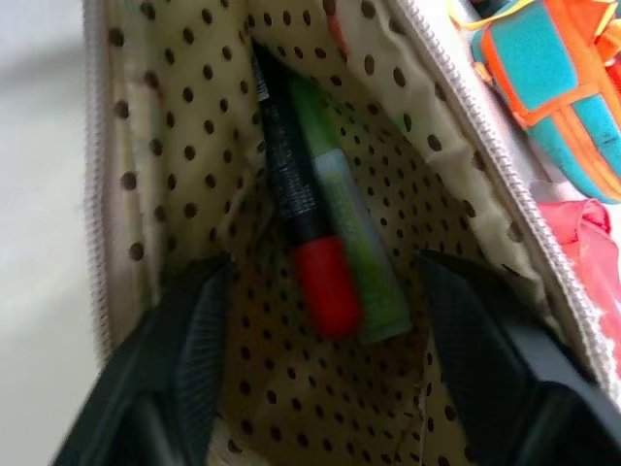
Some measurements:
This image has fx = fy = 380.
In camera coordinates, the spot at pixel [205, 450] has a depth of 0.070 m.
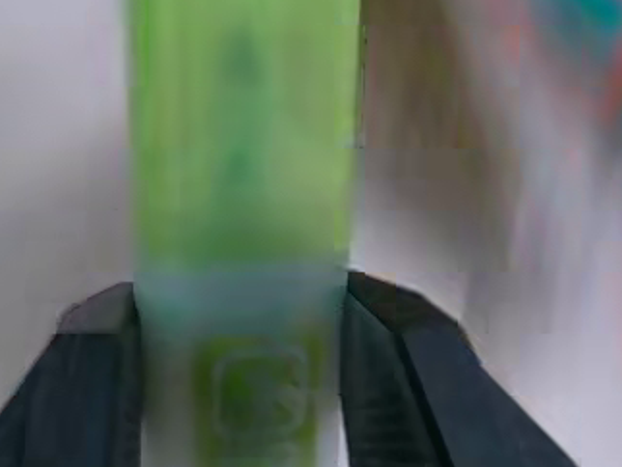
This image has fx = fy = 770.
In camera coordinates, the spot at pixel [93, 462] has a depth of 0.061 m.
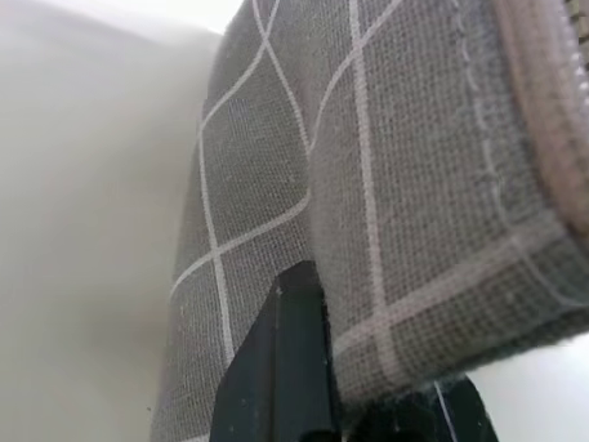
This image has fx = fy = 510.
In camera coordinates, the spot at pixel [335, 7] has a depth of 0.094 m.
